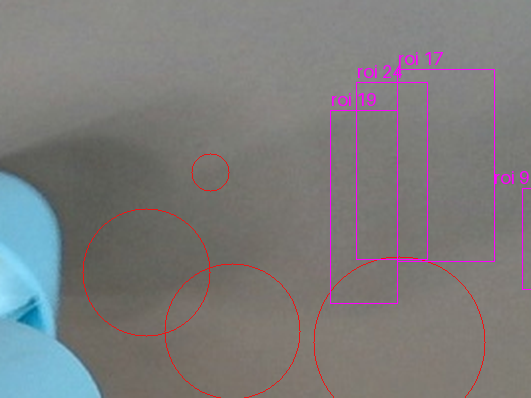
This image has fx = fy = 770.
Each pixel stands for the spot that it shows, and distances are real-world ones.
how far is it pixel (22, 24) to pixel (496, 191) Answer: 191 mm
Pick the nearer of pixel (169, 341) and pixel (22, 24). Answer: pixel (22, 24)
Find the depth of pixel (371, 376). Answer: 336 mm
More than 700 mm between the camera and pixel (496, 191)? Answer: no
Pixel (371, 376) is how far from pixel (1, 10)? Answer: 213 mm
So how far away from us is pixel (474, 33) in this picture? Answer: 292 mm
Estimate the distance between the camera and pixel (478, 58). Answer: 295 mm
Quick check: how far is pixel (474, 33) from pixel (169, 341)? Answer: 169 mm
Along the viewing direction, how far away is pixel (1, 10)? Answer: 273 mm
